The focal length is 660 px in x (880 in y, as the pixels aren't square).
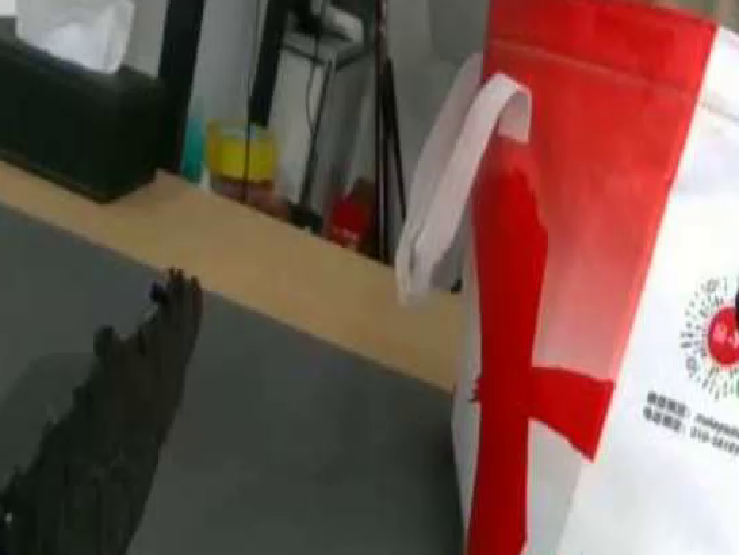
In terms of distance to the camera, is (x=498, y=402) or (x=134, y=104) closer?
(x=498, y=402)

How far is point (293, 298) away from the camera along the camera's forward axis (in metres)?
0.72

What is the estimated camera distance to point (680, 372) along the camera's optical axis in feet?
0.98

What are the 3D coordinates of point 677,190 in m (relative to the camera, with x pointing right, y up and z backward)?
(0.136, 0.029, -0.285)

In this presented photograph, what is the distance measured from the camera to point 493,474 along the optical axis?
0.37m

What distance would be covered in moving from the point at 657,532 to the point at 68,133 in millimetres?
662

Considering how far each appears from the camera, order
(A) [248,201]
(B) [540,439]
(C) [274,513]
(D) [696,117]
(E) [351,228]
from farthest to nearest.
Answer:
(E) [351,228]
(A) [248,201]
(C) [274,513]
(B) [540,439]
(D) [696,117]

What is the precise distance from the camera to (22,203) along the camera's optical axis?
0.69 metres

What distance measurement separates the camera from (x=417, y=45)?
3.17 m

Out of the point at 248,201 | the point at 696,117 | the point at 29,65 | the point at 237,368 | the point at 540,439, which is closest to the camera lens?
the point at 696,117

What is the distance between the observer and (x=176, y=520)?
0.42 metres

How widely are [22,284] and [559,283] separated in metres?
0.46

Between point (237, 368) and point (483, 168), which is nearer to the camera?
point (483, 168)

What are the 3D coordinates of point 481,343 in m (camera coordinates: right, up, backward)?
(0.064, -0.029, -0.381)

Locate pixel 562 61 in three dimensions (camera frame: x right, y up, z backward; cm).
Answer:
(9.5, 8.1, -32.6)

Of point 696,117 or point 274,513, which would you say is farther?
point 274,513

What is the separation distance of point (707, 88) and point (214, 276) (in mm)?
529

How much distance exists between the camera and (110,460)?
0.312ft

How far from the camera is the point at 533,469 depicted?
337 millimetres

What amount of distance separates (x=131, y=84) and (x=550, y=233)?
59.1 centimetres

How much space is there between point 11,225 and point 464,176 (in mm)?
483

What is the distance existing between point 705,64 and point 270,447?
14.21 inches

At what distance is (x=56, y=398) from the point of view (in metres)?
0.09
